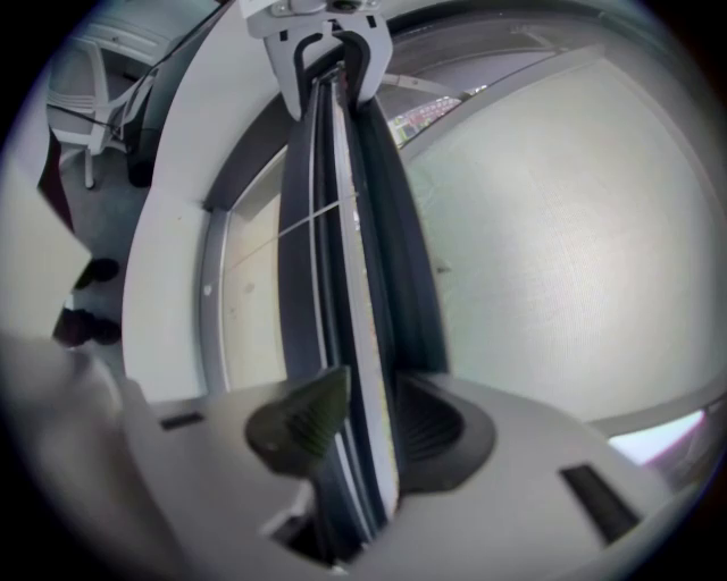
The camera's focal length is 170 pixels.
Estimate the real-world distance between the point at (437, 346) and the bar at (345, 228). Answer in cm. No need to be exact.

12 centimetres or so.

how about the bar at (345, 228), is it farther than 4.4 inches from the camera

yep

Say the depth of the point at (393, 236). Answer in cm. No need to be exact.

That's 13 centimetres.

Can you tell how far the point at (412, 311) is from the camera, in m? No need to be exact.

The point at (412, 311) sits about 0.12 metres away.

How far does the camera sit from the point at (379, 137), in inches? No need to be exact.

Maybe 5 inches.

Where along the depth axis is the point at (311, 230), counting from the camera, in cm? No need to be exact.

15 centimetres, roughly.

